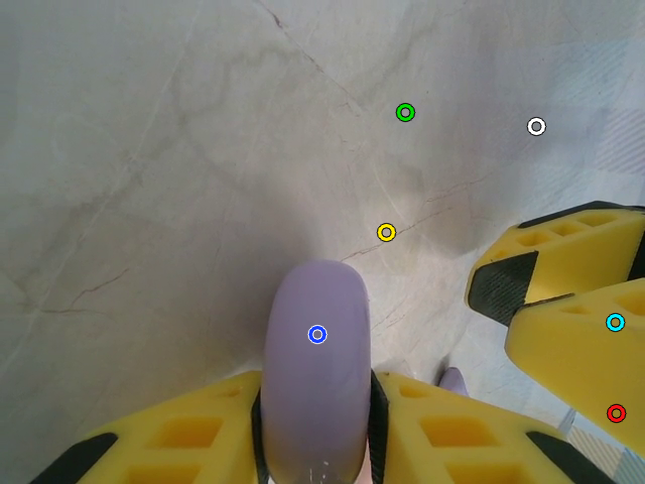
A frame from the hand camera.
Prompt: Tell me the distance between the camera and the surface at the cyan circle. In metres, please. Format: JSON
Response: {"answer_m": 0.090}

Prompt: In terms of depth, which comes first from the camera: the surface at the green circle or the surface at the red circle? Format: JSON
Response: {"answer": "surface at the red circle"}

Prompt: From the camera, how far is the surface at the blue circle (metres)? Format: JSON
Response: {"answer_m": 0.068}

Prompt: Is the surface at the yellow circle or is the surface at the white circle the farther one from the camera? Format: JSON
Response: {"answer": "surface at the white circle"}

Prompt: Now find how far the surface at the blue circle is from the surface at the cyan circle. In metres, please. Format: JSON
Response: {"answer_m": 0.072}

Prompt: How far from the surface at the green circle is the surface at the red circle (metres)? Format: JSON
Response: {"answer_m": 0.095}

